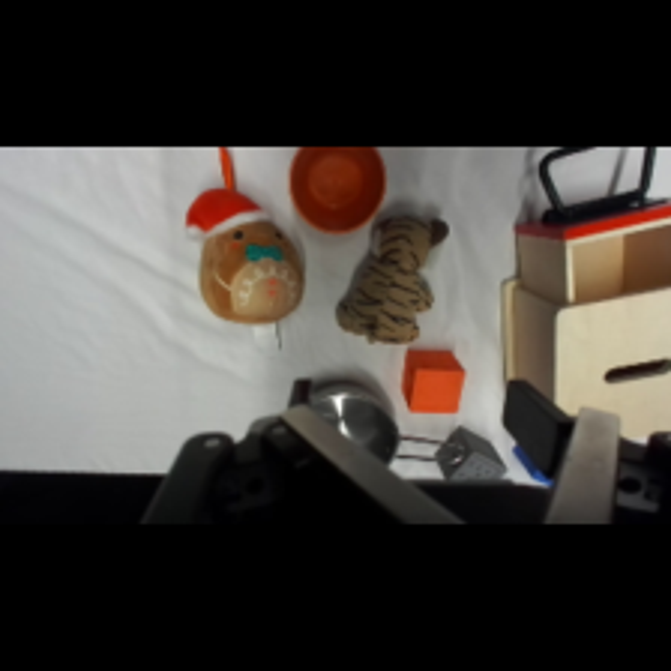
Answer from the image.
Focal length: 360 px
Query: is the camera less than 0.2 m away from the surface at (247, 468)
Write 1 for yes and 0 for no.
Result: 1
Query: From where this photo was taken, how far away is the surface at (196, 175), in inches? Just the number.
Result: 14
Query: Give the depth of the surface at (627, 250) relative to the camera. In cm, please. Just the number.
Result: 39
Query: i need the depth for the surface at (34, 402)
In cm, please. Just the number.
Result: 46
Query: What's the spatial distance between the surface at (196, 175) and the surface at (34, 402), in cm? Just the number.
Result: 36
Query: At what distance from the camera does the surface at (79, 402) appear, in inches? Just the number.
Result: 18
